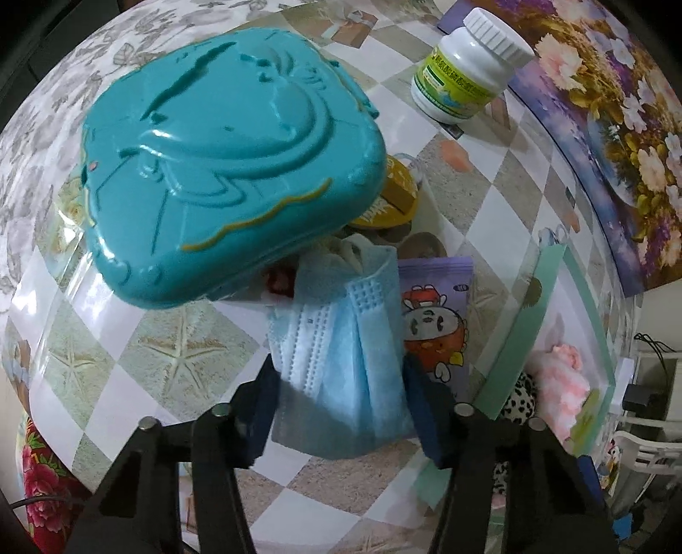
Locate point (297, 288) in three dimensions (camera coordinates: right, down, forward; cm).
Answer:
(-1.6, -0.2, 10.0)

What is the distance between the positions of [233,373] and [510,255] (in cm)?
20.8

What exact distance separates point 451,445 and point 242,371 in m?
0.10

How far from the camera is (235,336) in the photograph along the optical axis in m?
0.12

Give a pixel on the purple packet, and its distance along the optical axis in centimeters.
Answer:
(435, 324), 12.8 centimeters

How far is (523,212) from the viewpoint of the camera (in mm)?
183

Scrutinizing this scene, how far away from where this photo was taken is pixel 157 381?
0.11 m

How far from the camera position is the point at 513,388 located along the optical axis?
0.436 feet

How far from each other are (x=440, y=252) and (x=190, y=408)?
0.565 feet

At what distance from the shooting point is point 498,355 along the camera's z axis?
16.5 cm

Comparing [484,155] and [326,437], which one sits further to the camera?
[484,155]

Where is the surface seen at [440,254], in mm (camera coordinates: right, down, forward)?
(63, -24, 155)

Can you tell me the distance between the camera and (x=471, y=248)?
162 millimetres

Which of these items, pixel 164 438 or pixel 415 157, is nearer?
pixel 164 438

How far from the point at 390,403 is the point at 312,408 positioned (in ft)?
0.10

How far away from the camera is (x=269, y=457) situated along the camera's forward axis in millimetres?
121

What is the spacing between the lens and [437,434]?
0.07m

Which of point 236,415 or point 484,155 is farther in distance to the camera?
point 484,155
